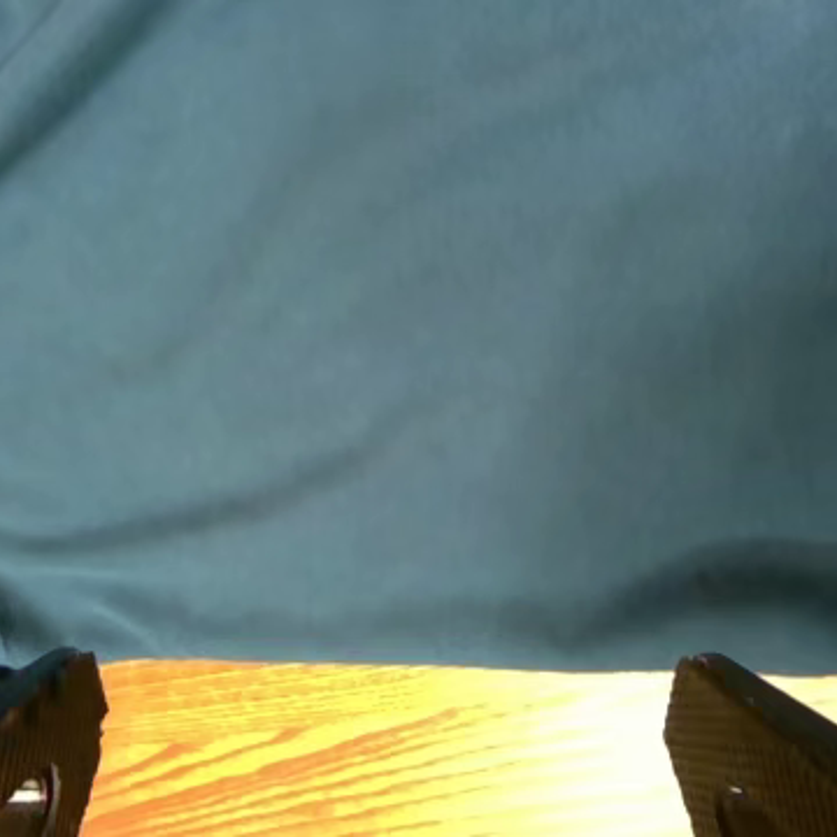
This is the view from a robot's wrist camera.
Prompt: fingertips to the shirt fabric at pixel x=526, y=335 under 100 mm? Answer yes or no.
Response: no

